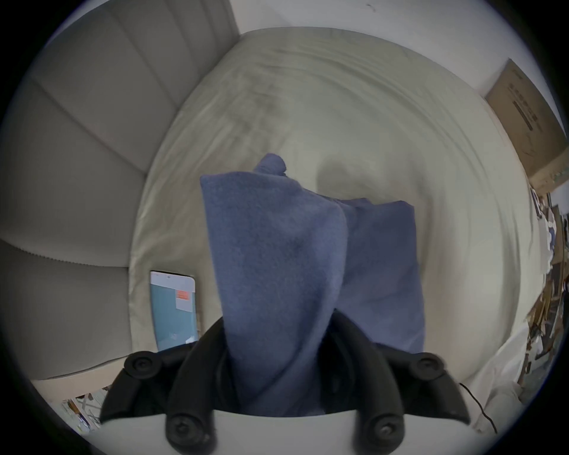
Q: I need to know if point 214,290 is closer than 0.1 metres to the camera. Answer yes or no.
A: No
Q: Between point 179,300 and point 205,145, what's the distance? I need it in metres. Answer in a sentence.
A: The distance is about 0.226 metres.
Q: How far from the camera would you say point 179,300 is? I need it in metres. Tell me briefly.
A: Roughly 0.171 metres.
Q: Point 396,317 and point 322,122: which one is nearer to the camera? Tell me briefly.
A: Should be point 396,317.
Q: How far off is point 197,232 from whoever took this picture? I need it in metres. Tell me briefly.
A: Looks like 0.195 metres.
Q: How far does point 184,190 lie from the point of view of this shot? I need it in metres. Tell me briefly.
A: Around 0.211 metres.
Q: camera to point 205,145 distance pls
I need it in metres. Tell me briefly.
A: About 0.225 metres.
